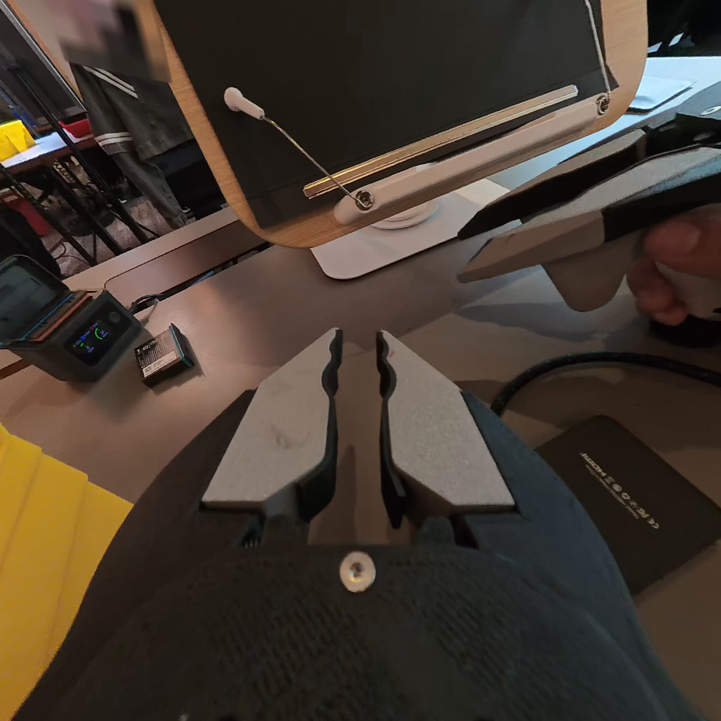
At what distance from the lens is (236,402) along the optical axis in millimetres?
90

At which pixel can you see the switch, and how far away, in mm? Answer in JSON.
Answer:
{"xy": [624, 503], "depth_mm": 134}

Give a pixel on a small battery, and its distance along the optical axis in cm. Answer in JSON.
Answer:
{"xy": [163, 361], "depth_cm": 25.5}

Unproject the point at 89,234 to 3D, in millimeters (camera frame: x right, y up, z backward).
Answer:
(-2323, 1079, -2590)

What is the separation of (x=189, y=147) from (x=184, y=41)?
5.459 feet

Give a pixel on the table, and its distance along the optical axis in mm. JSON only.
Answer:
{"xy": [273, 296], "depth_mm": 303}

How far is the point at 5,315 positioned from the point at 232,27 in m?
0.279

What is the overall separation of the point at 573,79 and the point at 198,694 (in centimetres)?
35.5

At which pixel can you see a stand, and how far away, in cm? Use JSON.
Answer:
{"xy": [390, 117], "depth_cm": 19.5}

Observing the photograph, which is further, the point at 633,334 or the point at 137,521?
the point at 633,334

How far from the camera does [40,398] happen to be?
272 mm

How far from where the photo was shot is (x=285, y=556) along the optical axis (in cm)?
5.2

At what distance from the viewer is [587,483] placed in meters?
0.142

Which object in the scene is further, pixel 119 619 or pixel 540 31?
pixel 540 31

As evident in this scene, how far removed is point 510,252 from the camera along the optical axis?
0.487ft

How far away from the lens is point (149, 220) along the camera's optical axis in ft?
8.368

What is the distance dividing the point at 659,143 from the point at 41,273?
45.3 centimetres

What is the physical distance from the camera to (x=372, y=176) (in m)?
0.199

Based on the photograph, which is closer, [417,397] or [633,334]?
[417,397]

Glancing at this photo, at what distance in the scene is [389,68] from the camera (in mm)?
189

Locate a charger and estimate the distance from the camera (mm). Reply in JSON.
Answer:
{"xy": [78, 331], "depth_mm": 253}

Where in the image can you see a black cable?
(585, 359)

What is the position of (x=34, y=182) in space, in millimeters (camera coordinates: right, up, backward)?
(-2319, 1269, -2154)
